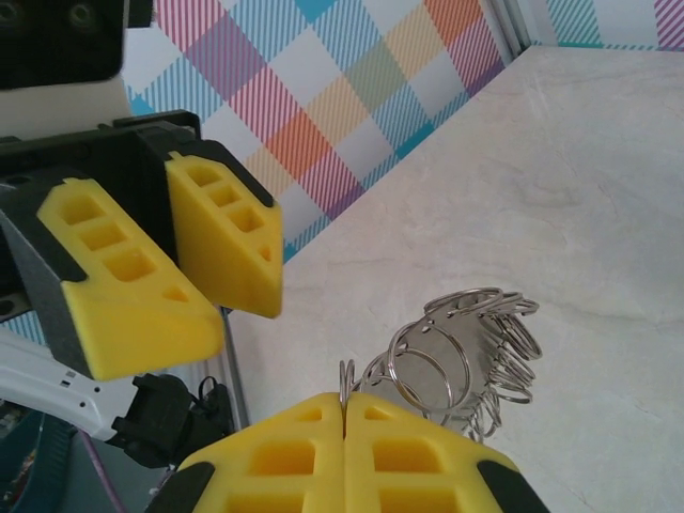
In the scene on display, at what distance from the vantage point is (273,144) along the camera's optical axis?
27.41 inches

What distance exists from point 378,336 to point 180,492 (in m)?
0.458

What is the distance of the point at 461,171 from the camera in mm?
608

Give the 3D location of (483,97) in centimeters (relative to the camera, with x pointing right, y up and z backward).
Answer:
(24.4, 26.6, -69.4)

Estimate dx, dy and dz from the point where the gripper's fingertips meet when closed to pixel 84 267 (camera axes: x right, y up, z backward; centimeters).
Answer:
(-6.4, 3.3, -1.0)

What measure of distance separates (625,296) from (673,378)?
0.079m

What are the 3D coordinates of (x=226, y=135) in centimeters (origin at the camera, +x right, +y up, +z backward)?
(-17.5, 19.4, -66.3)

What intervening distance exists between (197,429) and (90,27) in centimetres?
46.3

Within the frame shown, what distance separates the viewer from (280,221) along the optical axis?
144mm

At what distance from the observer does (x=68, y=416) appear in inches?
16.26

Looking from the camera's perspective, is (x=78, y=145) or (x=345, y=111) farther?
(x=345, y=111)

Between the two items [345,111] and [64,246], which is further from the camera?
[345,111]

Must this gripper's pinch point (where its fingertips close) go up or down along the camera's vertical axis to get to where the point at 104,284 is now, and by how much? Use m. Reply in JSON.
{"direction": "up", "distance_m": 0.029}

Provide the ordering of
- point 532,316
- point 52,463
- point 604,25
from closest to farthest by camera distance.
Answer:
point 532,316 < point 604,25 < point 52,463

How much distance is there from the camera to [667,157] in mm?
426

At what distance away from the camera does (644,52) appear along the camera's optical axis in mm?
540

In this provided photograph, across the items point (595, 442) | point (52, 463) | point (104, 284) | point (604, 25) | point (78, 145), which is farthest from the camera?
point (52, 463)

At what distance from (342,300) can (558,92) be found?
1.395 feet

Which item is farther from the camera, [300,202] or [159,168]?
[300,202]

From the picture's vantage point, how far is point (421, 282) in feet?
1.705

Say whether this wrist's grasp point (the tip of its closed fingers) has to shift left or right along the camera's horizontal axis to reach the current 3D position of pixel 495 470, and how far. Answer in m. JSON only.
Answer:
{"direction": "right", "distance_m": 0.022}

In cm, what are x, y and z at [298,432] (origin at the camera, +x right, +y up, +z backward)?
(-0.7, -3.1, -7.3)

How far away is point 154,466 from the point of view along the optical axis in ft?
1.488

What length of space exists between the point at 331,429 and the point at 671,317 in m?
0.376

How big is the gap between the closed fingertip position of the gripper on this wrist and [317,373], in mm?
447

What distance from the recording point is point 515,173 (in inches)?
21.25

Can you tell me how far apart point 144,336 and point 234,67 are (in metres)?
0.609
